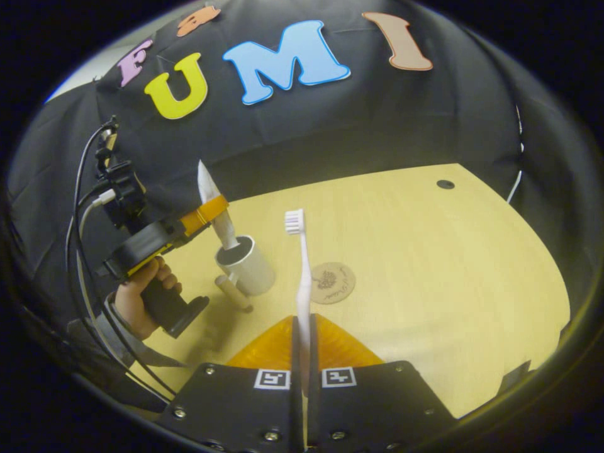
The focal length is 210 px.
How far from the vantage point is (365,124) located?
510 millimetres

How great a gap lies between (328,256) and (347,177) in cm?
38.7

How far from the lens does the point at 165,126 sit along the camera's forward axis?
609mm

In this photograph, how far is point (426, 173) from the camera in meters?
0.539

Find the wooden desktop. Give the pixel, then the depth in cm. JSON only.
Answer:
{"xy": [435, 264], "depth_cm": 28.6}

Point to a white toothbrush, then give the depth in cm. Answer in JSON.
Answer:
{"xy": [304, 297], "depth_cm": 14.2}

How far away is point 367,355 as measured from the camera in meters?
0.080

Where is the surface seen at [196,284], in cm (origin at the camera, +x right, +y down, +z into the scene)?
(-25.0, 15.3, 41.6)

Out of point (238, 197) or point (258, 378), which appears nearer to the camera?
point (258, 378)

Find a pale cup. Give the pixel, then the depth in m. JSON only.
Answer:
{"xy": [250, 267], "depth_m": 0.310}

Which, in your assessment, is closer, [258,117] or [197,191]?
[258,117]

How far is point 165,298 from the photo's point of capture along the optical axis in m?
0.179

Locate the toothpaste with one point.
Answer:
[209, 186]

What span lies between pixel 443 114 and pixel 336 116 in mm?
346

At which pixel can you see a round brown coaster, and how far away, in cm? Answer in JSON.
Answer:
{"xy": [333, 283], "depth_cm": 32.0}

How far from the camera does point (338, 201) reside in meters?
0.545

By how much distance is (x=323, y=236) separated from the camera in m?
0.442

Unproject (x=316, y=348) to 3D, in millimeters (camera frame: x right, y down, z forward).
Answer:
(8, 75, 91)

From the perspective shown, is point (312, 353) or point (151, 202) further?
point (151, 202)

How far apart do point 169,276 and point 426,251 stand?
0.402 metres

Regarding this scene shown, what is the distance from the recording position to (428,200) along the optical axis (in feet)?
1.422

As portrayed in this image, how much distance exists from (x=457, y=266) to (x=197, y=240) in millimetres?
698
